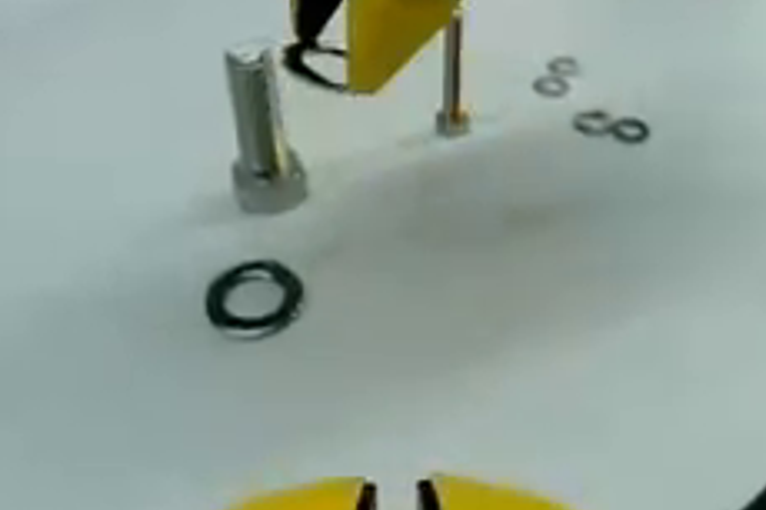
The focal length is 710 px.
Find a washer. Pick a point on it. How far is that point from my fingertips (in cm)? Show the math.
Where the fingertips would meet: at (367, 441), depth ≈ 12.4 cm
Washer: at (258, 271), depth ≈ 26.2 cm
Ahead = object depth − fingertip depth = 26.2 − 12.4 = 13.8 cm
Right of the fingertips ≈ -4.4 cm
Down from the fingertips ≈ -1.2 cm
Distance = √(ahead² + right² + down²) = √(13.8² + (-4.4)² + (-1.2)²) = 14.5 cm
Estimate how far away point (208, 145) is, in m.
0.333
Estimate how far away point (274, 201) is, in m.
0.287
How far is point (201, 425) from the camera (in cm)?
20.7
